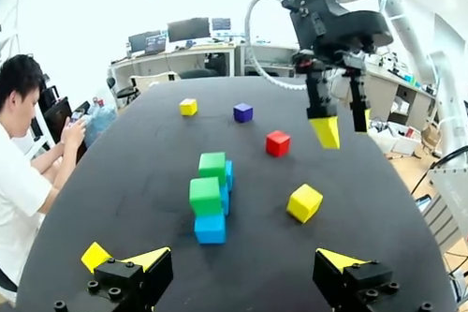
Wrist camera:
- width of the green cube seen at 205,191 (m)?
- Around 0.032 metres.
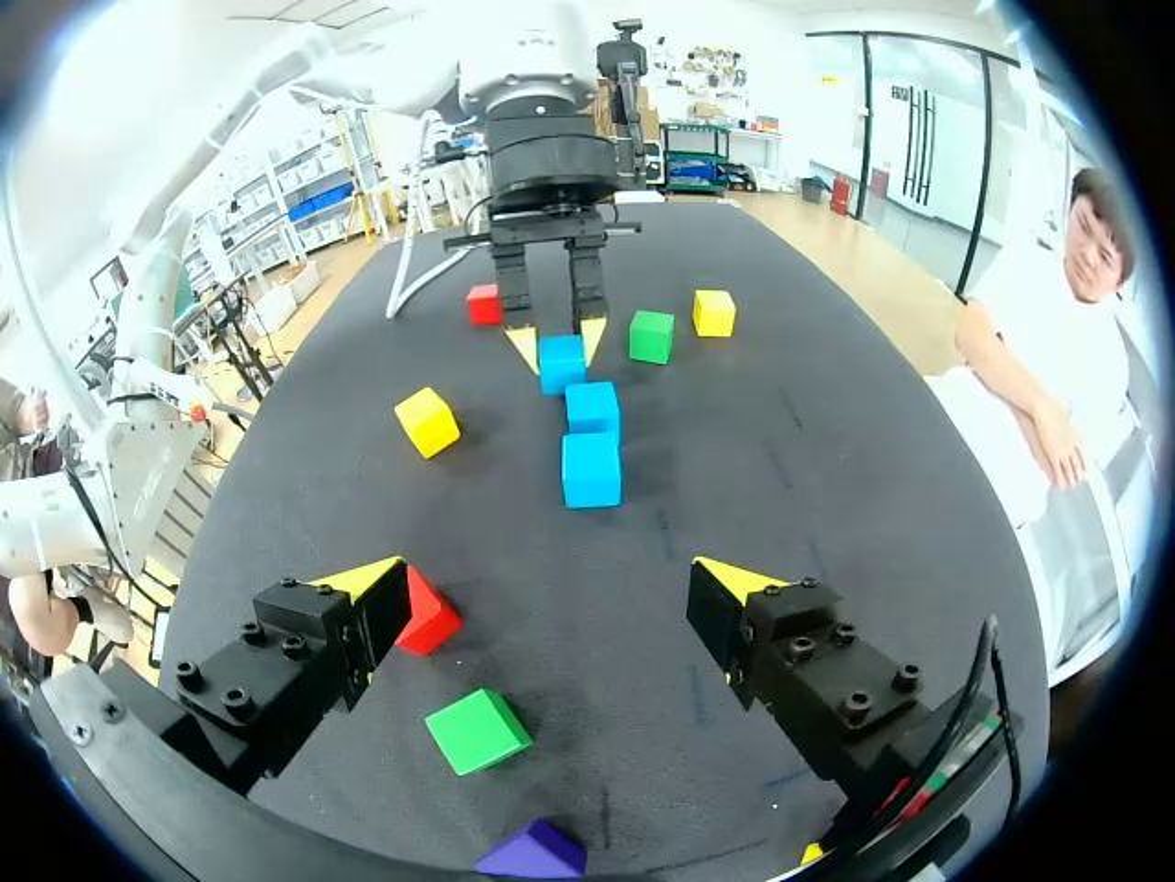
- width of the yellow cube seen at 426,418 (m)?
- Around 0.031 metres.
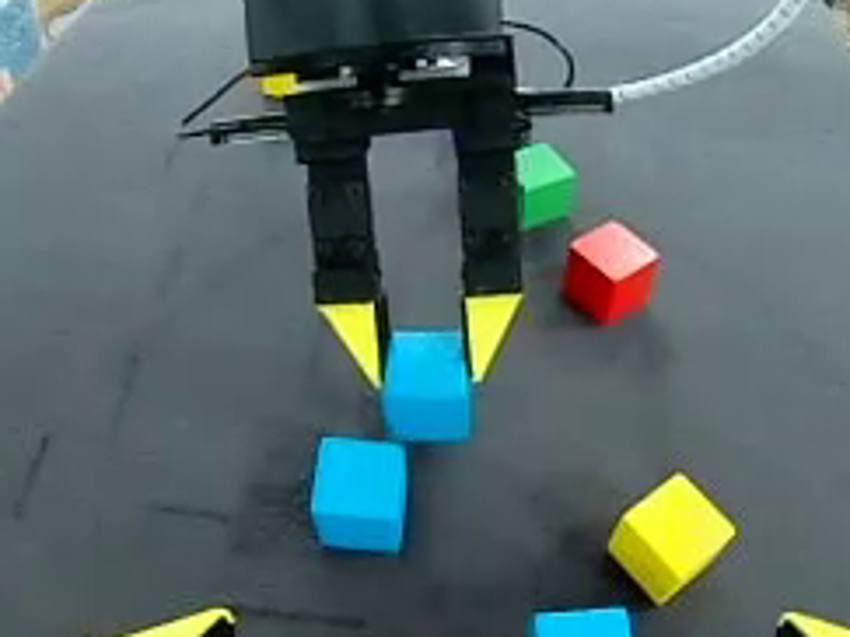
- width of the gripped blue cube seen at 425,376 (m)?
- Around 0.032 metres.
